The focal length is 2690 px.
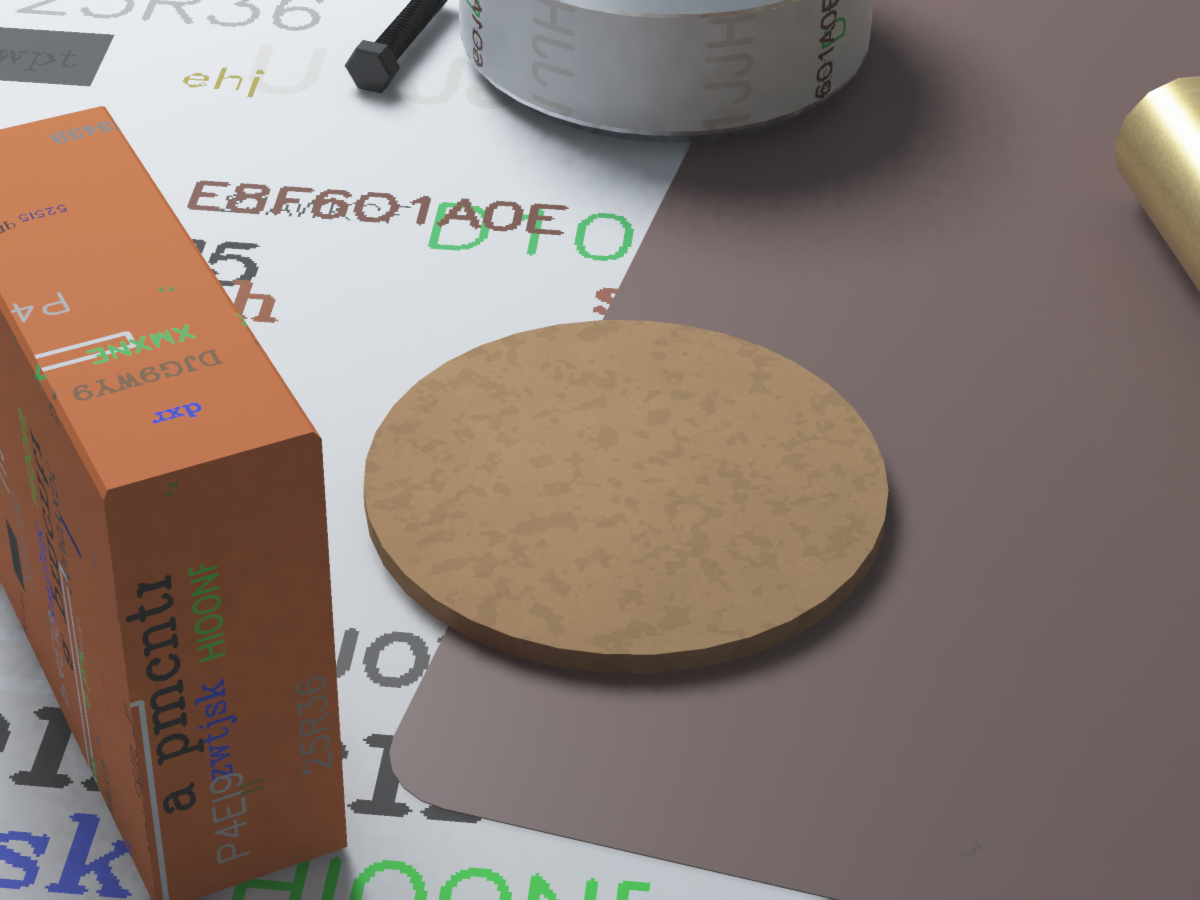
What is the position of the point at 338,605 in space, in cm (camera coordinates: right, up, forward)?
(-4.1, -2.5, 42.4)

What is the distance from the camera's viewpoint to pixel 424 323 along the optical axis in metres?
0.483

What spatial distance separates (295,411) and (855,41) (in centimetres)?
23.0

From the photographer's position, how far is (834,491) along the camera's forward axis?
44.1cm

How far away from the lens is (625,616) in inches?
16.41

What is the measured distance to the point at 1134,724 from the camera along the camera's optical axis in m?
0.406

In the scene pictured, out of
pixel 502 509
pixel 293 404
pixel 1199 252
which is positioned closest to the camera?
pixel 293 404

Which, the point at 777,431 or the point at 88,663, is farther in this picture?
the point at 777,431

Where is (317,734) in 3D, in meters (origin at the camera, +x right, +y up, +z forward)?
(-0.039, -0.039, 0.367)

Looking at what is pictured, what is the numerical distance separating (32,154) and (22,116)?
15.6cm

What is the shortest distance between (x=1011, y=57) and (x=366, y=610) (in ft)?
0.691

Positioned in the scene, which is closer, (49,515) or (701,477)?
(49,515)

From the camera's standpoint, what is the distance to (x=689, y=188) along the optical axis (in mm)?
518

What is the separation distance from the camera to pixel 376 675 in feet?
1.352

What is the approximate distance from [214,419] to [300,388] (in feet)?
0.426

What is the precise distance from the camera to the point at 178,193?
0.514 metres

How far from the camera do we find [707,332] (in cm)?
47.5
